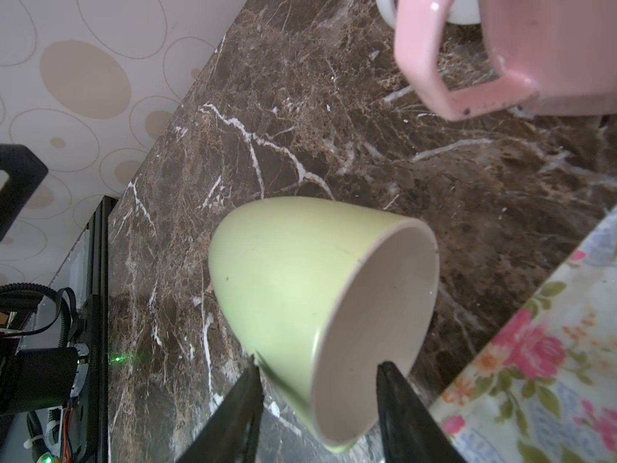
Taken left-right from the claw, the green mug is located 0.001m to the right.
The distance between the lens and the green mug is 0.076m.
The gripper's vertical error to the green mug, expressed in its own frame, is 0.043m up.
